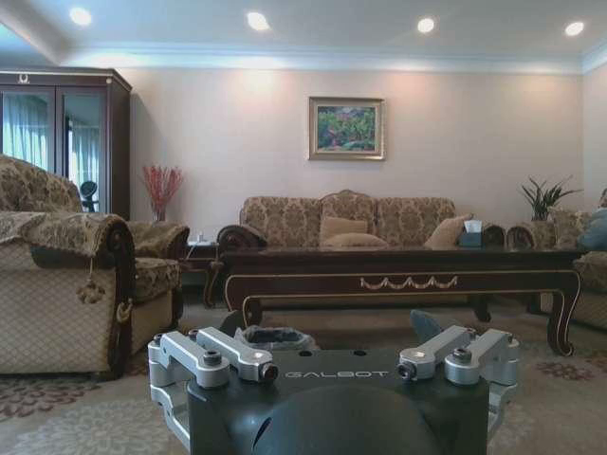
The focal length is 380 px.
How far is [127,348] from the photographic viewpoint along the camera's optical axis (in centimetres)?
158.4

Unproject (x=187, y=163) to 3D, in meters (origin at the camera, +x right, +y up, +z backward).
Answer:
(-1.189, 0.703, -3.782)

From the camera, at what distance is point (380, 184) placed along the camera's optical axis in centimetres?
389.1

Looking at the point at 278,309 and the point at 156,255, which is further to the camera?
the point at 278,309

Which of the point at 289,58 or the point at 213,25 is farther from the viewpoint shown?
the point at 289,58

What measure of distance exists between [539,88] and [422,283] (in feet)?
11.599

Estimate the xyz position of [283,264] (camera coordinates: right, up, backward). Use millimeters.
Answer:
(-96, -144, -1669)

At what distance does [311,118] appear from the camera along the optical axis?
385.3 centimetres

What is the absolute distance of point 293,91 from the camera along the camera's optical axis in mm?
3864

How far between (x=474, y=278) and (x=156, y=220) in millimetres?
2901

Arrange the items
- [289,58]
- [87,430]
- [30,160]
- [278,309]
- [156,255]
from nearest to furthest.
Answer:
[87,430], [156,255], [278,309], [30,160], [289,58]

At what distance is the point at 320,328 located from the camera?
233.5cm

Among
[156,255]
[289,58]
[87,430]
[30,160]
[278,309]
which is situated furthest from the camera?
[289,58]

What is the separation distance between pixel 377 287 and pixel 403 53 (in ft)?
10.367

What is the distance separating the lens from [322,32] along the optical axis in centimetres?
358.8

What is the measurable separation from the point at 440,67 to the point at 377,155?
1185 millimetres

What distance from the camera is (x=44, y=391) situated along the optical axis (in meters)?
1.391

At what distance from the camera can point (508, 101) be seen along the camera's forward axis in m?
3.987

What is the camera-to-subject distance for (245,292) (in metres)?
1.667

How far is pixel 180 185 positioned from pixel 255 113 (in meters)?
1.062

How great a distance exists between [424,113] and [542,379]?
309.2 centimetres

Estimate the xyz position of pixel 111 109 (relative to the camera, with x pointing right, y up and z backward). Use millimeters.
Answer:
(-1744, 1115, -3349)

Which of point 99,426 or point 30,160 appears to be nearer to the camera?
point 99,426
